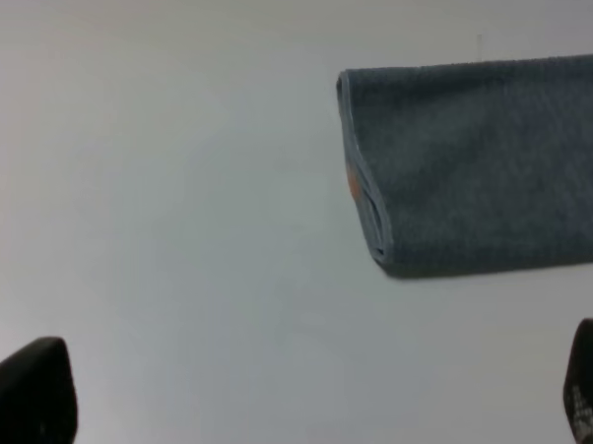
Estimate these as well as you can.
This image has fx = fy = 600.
What's the depth of the spot at (x=179, y=39) in this frame?
A) 104.2 centimetres
B) 224.3 centimetres
C) 482.9 centimetres
D) 48.4 centimetres
D)
What's the depth of the spot at (x=292, y=107) in this frame?
A) 489.0 centimetres
B) 222.6 centimetres
C) 101.3 centimetres
D) 46.1 centimetres
D)
What's the depth of the spot at (x=334, y=400) in this frame?
A) 35.3 centimetres
B) 23.9 centimetres
C) 16.2 centimetres
D) 10.9 centimetres
A)
What's the depth of the spot at (x=279, y=96) in this frame?
A) 46.6 centimetres
B) 24.2 centimetres
A)
